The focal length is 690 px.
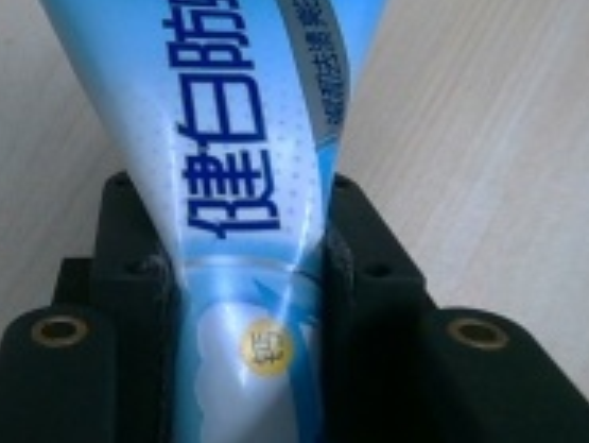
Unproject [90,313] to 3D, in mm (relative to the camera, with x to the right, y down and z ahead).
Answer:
(-22, 10, 73)

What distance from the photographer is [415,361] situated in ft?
0.254

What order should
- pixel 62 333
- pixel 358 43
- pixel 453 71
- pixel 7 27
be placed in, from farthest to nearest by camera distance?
pixel 453 71
pixel 7 27
pixel 358 43
pixel 62 333

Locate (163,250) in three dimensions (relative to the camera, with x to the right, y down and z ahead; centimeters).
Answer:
(-1.6, 0.3, 8.1)

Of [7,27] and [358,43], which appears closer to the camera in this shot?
[358,43]

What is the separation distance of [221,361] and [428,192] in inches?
3.39

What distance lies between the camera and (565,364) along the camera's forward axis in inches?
6.01

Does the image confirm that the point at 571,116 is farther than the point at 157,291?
Yes

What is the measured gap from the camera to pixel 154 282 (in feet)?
0.245

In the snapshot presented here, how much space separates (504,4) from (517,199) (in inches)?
1.87

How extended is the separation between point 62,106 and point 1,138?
0.014 m

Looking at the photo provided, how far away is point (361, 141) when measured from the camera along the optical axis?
0.152 meters

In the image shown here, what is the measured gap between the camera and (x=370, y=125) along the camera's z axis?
153mm

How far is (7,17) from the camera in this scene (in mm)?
136

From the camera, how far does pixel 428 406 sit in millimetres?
74

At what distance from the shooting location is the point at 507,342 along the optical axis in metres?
0.076

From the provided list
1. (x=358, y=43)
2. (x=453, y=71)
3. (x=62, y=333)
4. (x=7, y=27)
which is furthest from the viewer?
(x=453, y=71)

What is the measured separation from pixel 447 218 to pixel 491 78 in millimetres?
36

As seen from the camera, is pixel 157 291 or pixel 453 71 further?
pixel 453 71

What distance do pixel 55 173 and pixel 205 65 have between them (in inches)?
2.44

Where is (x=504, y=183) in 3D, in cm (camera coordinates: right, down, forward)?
(4.4, -0.9, 15.9)

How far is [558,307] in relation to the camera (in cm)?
15.5
